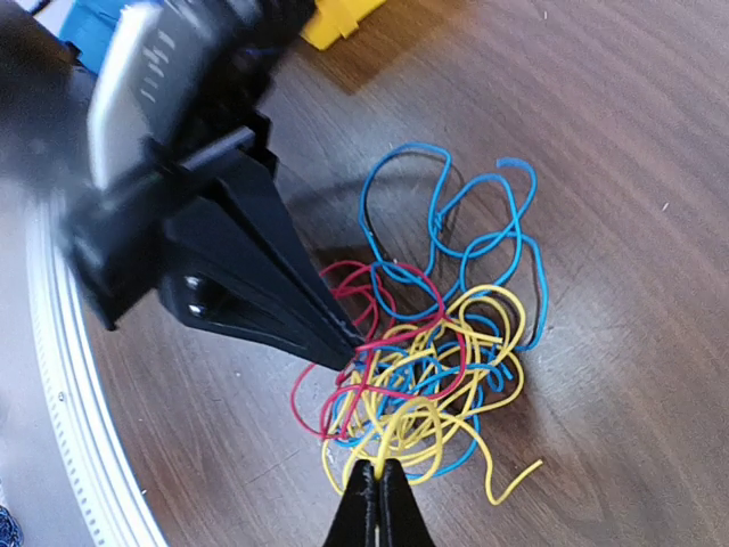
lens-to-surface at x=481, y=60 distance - 0.212 meters
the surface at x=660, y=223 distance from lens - 0.157 meters
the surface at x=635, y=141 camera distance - 0.169 meters
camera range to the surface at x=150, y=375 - 0.257 meters
